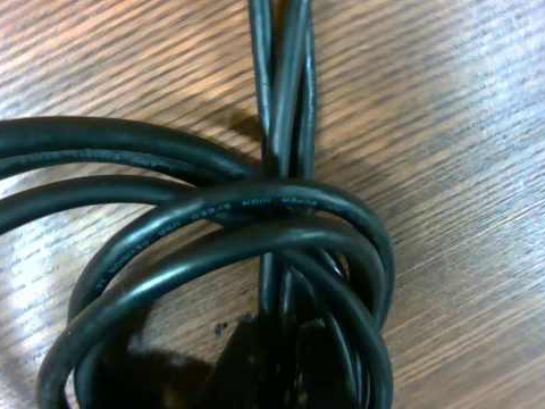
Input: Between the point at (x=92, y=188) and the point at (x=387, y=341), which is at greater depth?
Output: the point at (x=387, y=341)
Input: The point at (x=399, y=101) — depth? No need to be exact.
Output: ~10 cm
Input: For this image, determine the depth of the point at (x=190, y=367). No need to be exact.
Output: ~10 cm
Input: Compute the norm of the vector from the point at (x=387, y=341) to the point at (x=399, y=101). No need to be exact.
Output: ~7 cm
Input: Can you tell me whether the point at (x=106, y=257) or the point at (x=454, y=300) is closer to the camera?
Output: the point at (x=106, y=257)
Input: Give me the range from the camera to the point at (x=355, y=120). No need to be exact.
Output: ~10 cm
